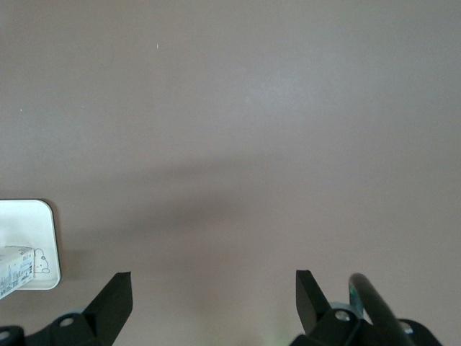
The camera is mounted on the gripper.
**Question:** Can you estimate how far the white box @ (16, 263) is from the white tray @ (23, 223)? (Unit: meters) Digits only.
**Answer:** 0.090

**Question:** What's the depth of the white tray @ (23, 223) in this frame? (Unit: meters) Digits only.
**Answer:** 0.633

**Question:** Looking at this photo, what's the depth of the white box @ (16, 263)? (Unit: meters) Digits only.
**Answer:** 0.594

